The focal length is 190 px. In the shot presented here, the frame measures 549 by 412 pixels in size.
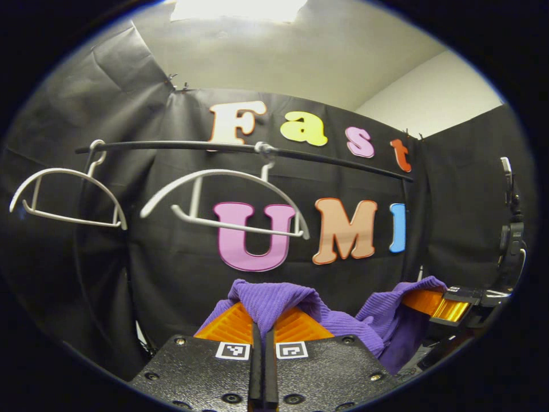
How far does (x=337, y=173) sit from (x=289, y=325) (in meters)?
0.764

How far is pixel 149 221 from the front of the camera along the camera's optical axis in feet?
1.803

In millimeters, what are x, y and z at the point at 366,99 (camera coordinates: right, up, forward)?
(1217, 1552, 1762)

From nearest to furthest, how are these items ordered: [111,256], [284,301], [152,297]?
[284,301] → [111,256] → [152,297]

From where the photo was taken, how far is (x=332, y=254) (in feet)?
2.234

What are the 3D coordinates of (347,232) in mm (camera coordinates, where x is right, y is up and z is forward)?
(305, -120, 708)

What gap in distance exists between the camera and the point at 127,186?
0.473 m

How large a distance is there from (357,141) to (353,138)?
28 mm

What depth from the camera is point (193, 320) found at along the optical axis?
51.4cm

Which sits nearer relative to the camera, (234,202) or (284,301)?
(284,301)

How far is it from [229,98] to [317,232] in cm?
86.2

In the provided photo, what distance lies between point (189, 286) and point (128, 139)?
2.112 ft

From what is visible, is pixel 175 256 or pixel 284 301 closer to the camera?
pixel 284 301

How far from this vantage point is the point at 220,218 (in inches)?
25.56

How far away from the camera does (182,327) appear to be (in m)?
0.490

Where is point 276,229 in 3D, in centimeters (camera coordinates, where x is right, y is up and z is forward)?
(0.8, -10.0, 67.4)

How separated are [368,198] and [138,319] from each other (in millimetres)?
1166

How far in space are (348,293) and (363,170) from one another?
59.5cm

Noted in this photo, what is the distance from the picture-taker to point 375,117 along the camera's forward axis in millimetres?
1656

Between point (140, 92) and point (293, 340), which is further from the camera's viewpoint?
point (140, 92)

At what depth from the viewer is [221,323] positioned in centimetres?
8.7

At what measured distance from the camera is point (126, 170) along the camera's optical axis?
463 mm

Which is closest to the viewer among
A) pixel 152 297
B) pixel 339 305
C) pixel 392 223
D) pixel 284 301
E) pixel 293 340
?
pixel 293 340
